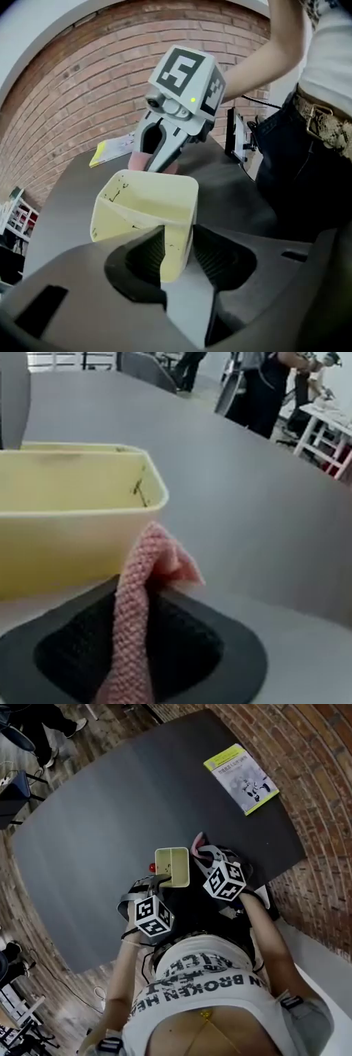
what is distance of the spot at pixel (135, 440) to the camera
No need to be exact. Answer: 0.36 meters
what is distance of the pink cloth seen at (139, 581) to the camera
No need to be exact. Answer: 0.09 meters
what is distance of the spot at pixel (4, 575) to the camera
No need to be exact. Answer: 0.10 meters
what is distance of the spot at pixel (47, 399) to the camera
No need to be exact. Answer: 0.39 meters
what is distance of the spot at pixel (91, 497) to the camera
No need to be exact. Answer: 0.14 meters
what is distance of the spot at pixel (159, 418) to the camera
No need to be exact. Answer: 0.47 meters
